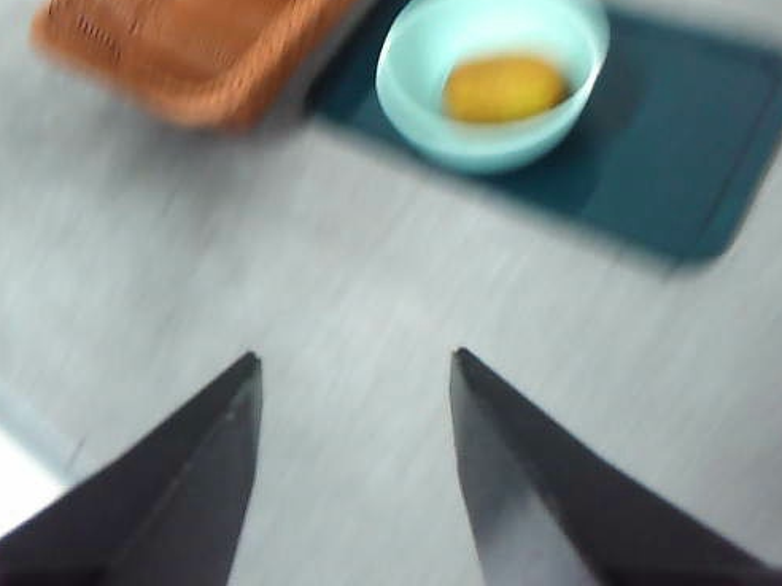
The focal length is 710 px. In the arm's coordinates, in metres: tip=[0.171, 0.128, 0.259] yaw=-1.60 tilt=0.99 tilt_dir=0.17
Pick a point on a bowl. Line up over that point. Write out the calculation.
Bowl: pixel (501, 7)
Where the gripper would land: (508, 567)
Gap right in the image: about 0.035 m
Gap up in the image: about 0.292 m
Image right, in the arm's axes = (cos(yaw), sin(yaw)) = (cos(-1.60), sin(-1.60)) = (-0.029, -1.000)
Image up, in the arm's axes = (-sin(yaw), cos(yaw)) = (1.000, -0.029)
Move = gap right * image right + gap up * image up = 0.035 * (-0.029, -1.000) + 0.292 * (1.000, -0.029) = (0.291, -0.043) m
Goal = tip + move = (0.171, 0.128) + (0.291, -0.043) = (0.462, 0.085) m
Length of the move = sqrt(0.291^2 + (-0.043)^2) = 0.294 m
Lined up to begin with (within 0.02 m)? 0.294 >= 0.02, so no
